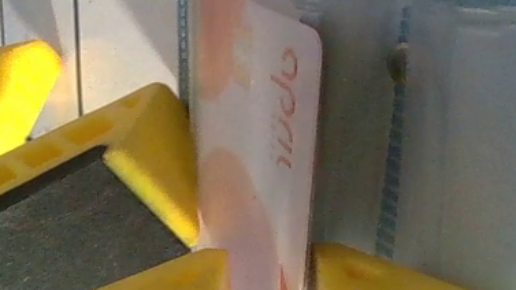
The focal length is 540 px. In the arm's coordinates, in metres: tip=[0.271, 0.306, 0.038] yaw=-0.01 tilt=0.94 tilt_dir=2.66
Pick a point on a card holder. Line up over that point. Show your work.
Card holder: at (507, 141)
Where the gripper would land: (276, 271)
Gap right in the picture ≈ 0.029 m
Gap up in the picture ≈ 0.023 m
Picture right, in the arm's axes = (cos(yaw), sin(yaw)) = (cos(-0.01), sin(-0.01)) = (1.000, -0.010)
Picture up, in the arm's axes = (-sin(yaw), cos(yaw)) = (0.010, 1.000)
Move = gap right * picture right + gap up * picture up = 0.029 * (1.000, -0.010) + 0.023 * (0.010, 1.000) = (0.029, 0.023) m
Goal = tip + move = (0.271, 0.306) + (0.029, 0.023) = (0.300, 0.329) m
Distance to move = sqrt(0.029^2 + 0.023^2) = 0.037 m
Lined up already (within 0.02 m)? 0.037 >= 0.02, so no
